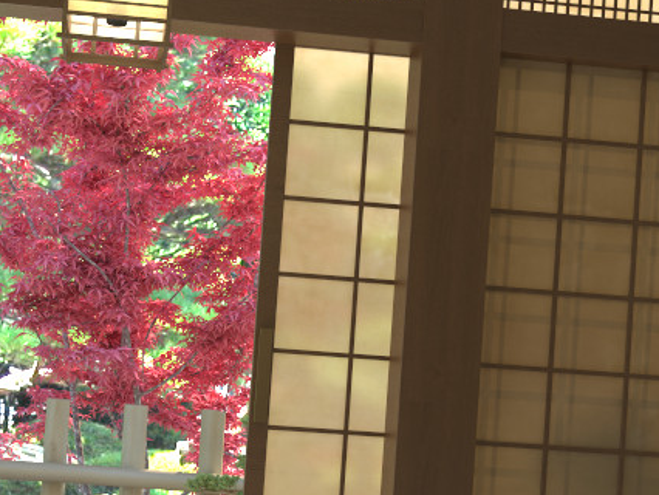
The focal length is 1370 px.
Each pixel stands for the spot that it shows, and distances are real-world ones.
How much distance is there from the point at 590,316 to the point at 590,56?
0.84 meters

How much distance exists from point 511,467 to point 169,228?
21.4 ft

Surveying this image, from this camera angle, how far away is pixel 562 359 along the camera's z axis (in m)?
4.49

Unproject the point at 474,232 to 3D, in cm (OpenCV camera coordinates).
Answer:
(45, -4, 437)

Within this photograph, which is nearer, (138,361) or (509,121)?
(509,121)

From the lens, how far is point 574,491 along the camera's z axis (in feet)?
14.6

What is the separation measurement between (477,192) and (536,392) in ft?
2.22

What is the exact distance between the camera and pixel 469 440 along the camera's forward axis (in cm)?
432

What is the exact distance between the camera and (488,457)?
174 inches

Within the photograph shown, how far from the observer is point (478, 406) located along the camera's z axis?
443cm

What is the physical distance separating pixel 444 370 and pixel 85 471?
2960 mm

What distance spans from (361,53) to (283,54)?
26cm

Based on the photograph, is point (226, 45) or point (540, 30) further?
point (226, 45)

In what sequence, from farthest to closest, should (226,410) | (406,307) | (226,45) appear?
1. (226,45)
2. (226,410)
3. (406,307)

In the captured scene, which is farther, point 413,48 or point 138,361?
point 138,361

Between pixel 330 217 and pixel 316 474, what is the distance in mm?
839

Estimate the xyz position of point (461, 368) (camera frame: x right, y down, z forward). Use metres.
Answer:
(0.41, 0.38, 4.33)

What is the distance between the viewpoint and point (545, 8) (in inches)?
180

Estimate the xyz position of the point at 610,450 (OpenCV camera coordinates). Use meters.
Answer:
(0.91, 0.66, 4.48)

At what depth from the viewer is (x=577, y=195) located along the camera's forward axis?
454 centimetres

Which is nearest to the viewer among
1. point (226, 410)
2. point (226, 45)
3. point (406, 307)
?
point (406, 307)

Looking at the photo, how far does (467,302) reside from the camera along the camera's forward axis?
171 inches

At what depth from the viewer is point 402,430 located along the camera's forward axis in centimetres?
429
